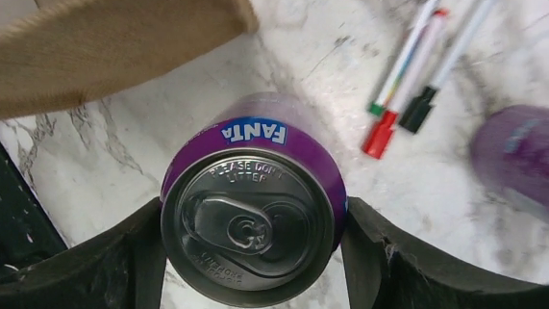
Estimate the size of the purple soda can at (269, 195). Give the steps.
Actual span: about 6.3 cm
Opposite edges: (175, 268), (328, 152)
Apparent span = sqrt((328 - 175)^2 + (268 - 152)^2) = 192 px
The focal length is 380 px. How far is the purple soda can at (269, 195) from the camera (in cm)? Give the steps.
Distance from the camera = focal length * actual span / apparent span = 380 * 6.3 / 192 = 12.5 cm
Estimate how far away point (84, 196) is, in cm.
27.8
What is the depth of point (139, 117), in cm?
26.4
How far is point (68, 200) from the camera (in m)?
0.278
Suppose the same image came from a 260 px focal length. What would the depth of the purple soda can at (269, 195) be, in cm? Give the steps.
Distance from the camera = focal length * actual span / apparent span = 260 * 6.3 / 192 = 8.5 cm
